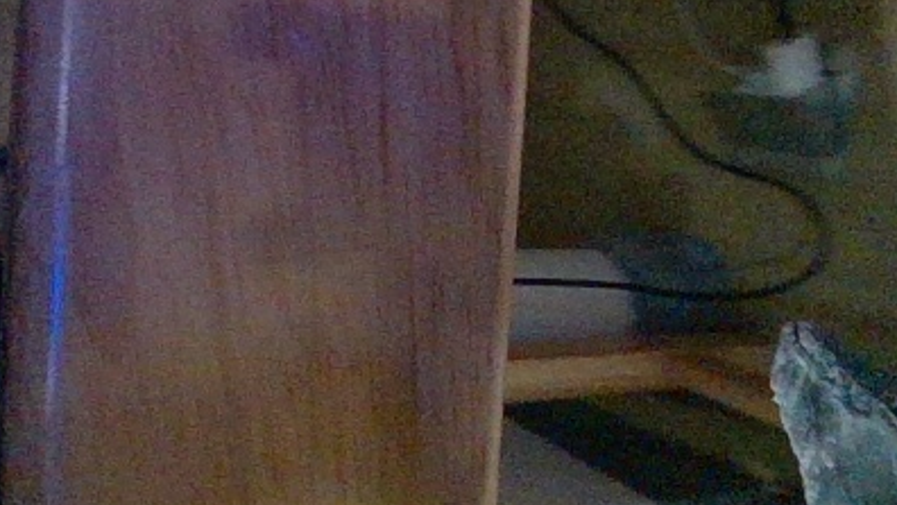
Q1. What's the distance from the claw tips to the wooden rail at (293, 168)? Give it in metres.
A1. Approximately 0.037 metres.

